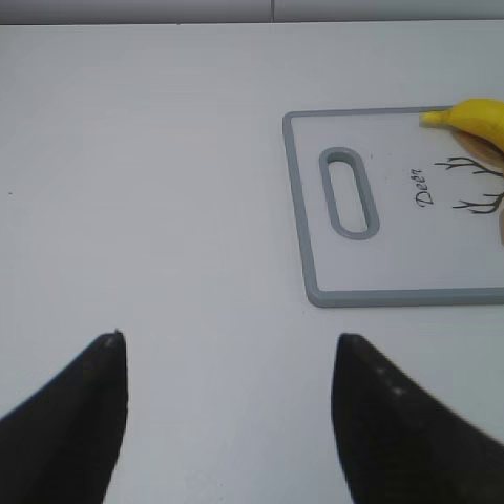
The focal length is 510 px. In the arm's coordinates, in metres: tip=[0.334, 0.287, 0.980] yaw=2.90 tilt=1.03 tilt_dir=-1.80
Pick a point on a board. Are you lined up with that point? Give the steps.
Board: pixel (433, 226)
Where the gripper would land if it went straight down: below the picture
Gap right in the picture ≈ 0.171 m
Gap up in the picture ≈ 0.227 m
Picture right, in the arm's axes = (cos(yaw), sin(yaw)) = (cos(2.90), sin(2.90)) = (-0.971, 0.239)
Picture up, in the arm's axes = (-sin(yaw), cos(yaw)) = (-0.239, -0.971)
Move = gap right × picture right + gap up × picture up = 0.171 × (-0.971, 0.239) + 0.227 × (-0.239, -0.971) = (-0.220, -0.180) m
Goal = tip + move = (0.334, 0.287) + (-0.220, -0.180) = (0.114, 0.107) m
Distance to move = √((-0.220)² + (-0.180)²) = 0.284 m
Lined up (within 0.02 m)? 0.284 ≥ 0.02, so no
